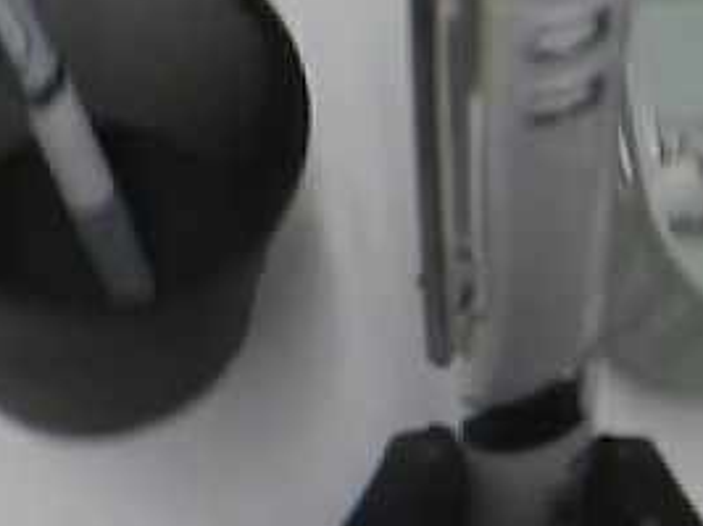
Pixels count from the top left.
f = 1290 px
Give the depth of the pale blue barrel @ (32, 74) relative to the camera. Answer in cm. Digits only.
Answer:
25.9
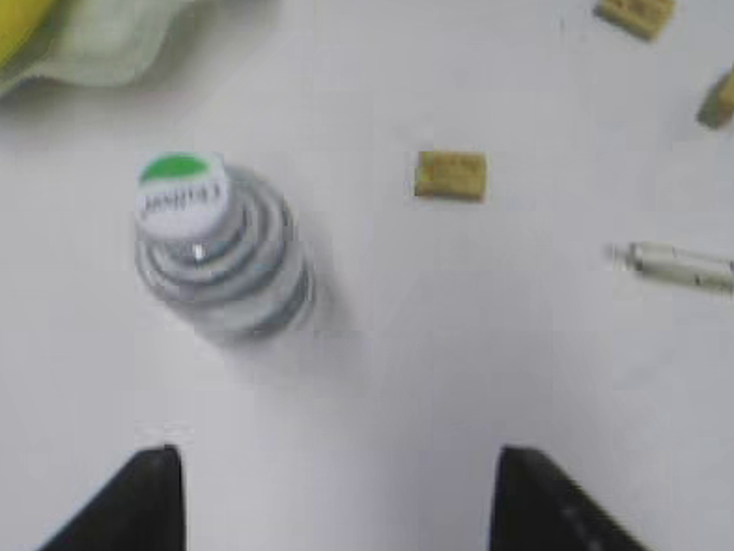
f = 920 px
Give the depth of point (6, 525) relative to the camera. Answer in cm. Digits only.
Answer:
40.9
